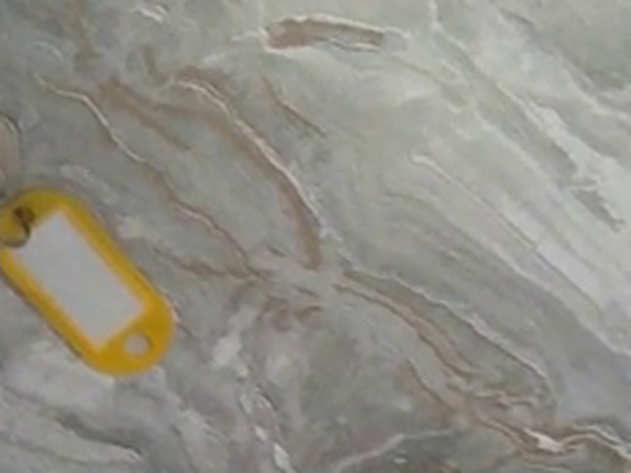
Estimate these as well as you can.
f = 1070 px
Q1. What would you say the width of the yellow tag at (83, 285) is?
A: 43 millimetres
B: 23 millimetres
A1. B: 23 millimetres

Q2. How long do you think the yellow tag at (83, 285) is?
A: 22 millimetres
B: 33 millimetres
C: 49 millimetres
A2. C: 49 millimetres

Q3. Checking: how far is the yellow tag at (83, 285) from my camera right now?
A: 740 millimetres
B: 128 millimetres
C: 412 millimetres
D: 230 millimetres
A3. D: 230 millimetres

